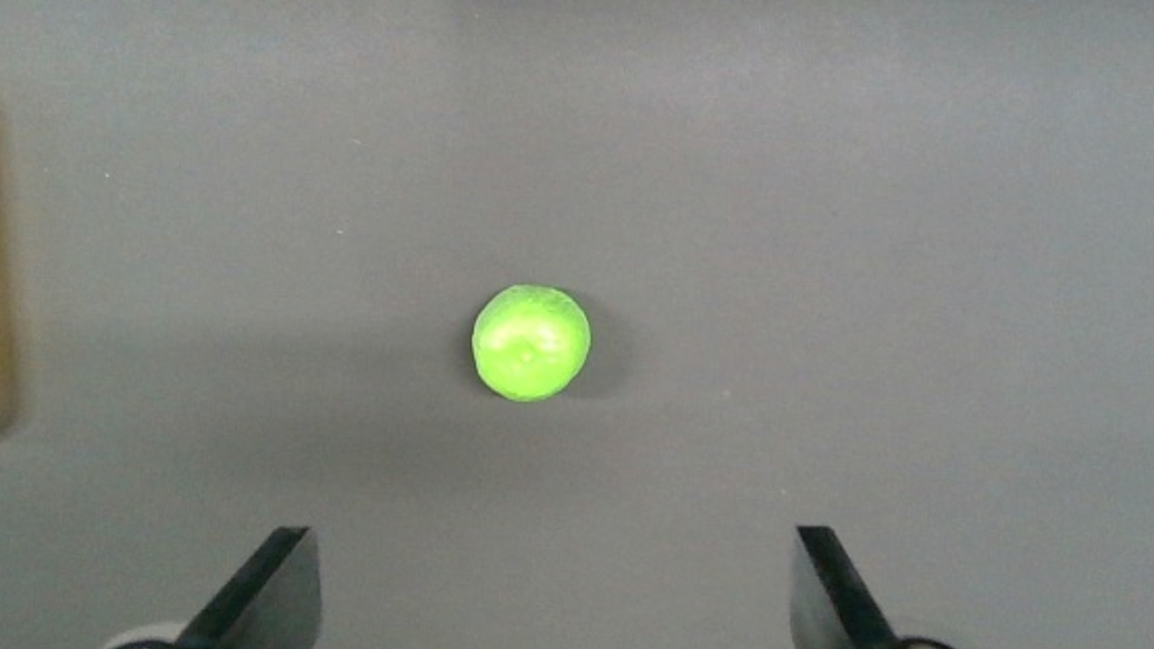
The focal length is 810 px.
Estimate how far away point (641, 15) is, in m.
0.531
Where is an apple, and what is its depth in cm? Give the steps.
Location: (529, 342)
Edge pixels: (470, 344), (591, 344)
Size in the image = 591 - 470 = 121 px
Physical size ~ 7.6 cm
Distance = focal length * physical size / size in the image = 810 * 7.6 / 121 = 50.9 cm
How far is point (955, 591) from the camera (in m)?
0.594
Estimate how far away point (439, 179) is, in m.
0.549
